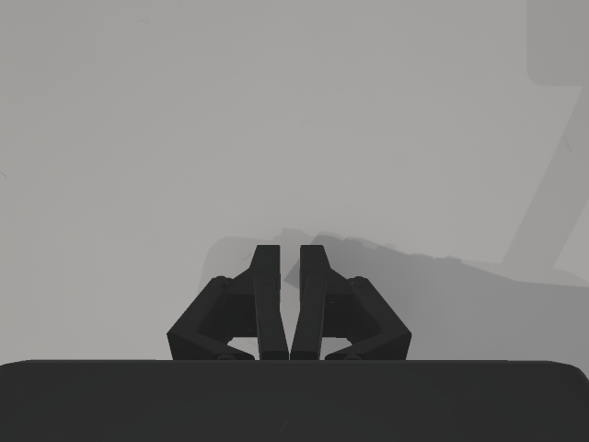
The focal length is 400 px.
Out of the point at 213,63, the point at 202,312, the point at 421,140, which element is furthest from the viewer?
the point at 213,63

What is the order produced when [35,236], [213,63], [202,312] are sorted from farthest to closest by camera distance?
1. [35,236]
2. [213,63]
3. [202,312]

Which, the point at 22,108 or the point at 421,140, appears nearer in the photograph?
the point at 421,140

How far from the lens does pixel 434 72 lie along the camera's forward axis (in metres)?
0.165

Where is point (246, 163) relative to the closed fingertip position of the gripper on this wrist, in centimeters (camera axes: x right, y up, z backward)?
(-2.0, 4.5, -1.7)

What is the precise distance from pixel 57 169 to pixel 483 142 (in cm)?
20.4

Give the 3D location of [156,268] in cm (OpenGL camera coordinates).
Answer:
(-6.7, -2.3, -19.3)

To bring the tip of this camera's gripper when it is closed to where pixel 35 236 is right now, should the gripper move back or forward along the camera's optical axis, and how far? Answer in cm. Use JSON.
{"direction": "forward", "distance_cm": 4.3}

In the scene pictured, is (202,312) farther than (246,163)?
No

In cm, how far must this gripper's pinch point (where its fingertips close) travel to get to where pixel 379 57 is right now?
9.6

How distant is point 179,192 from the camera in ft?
0.625

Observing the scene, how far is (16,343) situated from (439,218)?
222mm

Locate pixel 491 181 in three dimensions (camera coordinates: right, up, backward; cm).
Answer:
(7.9, 1.6, -16.0)

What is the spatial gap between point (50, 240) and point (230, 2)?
15.0 cm

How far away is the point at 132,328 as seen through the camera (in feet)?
0.642

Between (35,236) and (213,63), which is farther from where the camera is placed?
(35,236)

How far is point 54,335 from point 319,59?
0.624 ft

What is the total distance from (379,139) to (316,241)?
5.2cm

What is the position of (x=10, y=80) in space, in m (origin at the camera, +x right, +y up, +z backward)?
(-0.152, 0.075, -0.213)

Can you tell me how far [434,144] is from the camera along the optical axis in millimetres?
165

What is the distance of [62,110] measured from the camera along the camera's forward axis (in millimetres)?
206

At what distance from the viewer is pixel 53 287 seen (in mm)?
206

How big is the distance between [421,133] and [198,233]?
10.9cm

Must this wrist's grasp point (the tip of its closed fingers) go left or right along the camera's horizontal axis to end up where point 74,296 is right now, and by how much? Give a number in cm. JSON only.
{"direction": "left", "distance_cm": 11.1}

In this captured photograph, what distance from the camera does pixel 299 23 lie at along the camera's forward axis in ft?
0.583

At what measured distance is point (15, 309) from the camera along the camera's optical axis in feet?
0.695

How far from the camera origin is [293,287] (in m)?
0.178
